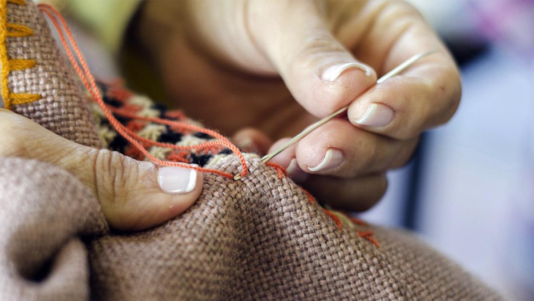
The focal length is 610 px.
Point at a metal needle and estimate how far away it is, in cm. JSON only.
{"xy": [341, 109], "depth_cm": 15.3}
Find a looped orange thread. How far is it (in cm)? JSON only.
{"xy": [129, 114], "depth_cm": 15.2}
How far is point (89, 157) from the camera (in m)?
0.12
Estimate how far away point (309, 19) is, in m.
0.17
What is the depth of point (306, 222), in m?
0.13
